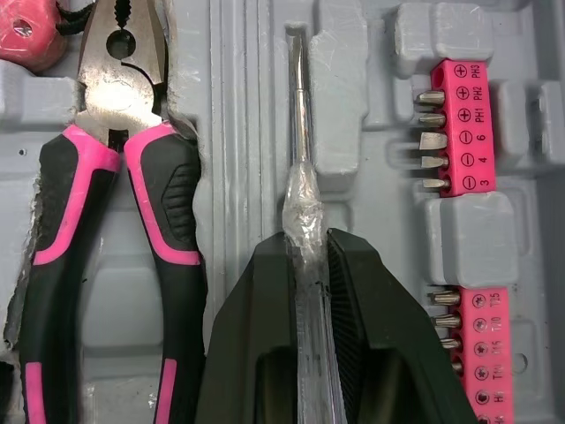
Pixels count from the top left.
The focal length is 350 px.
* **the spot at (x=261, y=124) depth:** 114 mm
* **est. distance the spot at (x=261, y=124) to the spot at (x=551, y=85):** 103 mm
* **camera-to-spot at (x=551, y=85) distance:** 121 mm
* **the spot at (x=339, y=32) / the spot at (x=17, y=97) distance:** 108 mm
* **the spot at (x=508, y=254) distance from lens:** 111 mm
